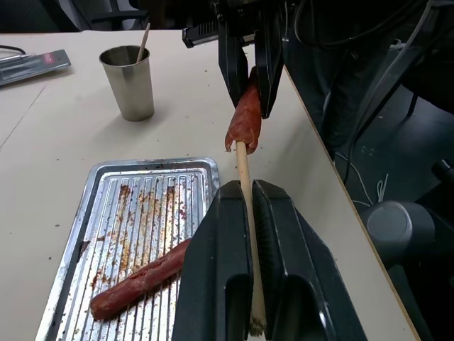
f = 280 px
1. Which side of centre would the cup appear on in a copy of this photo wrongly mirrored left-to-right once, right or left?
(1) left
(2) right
2
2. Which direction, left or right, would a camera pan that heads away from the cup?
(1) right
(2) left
1
